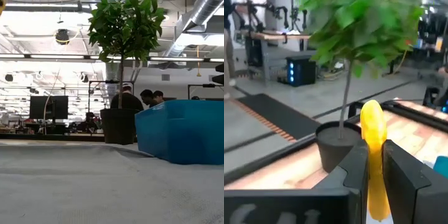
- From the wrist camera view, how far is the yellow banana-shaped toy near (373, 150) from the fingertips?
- About 0.9 cm from the yellow banana-shaped toy near (373, 150).
